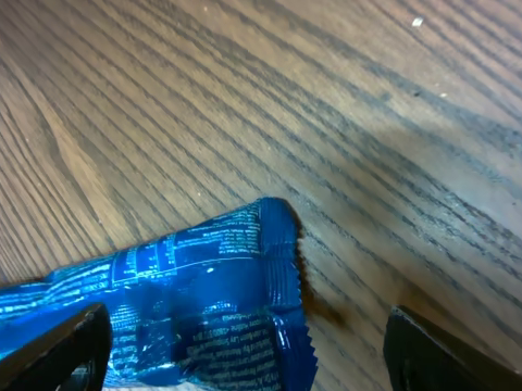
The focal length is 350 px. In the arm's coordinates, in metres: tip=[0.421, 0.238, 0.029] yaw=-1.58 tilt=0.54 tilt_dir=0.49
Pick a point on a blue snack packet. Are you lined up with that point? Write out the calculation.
Blue snack packet: at (197, 289)
Going straight down, the gripper lands at: (251, 316)
Offset right in the image: about -0.017 m
Offset up in the image: about 0.007 m
Image right, in the arm's axes = (cos(yaw), sin(yaw)) = (cos(-1.58), sin(-1.58)) = (-0.009, -1.000)
Image up, in the arm's axes = (-sin(yaw), cos(yaw)) = (1.000, -0.009)
Move = offset right * image right + offset up * image up = -0.017 * (-0.009, -1.000) + 0.007 * (1.000, -0.009) = (0.007, 0.017) m
Target = tip + move = (0.421, 0.238) + (0.007, 0.017) = (0.428, 0.255) m
Distance to move = sqrt(0.007^2 + 0.017^2) = 0.018 m
Lined up (within 0.02 m)? 0.018 < 0.02, so yes
